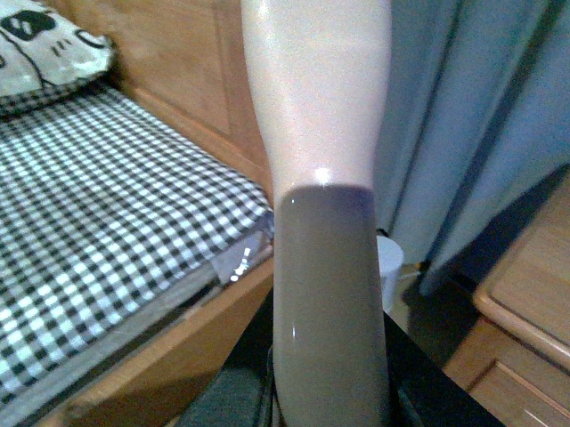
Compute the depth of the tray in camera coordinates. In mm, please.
No tray visible.

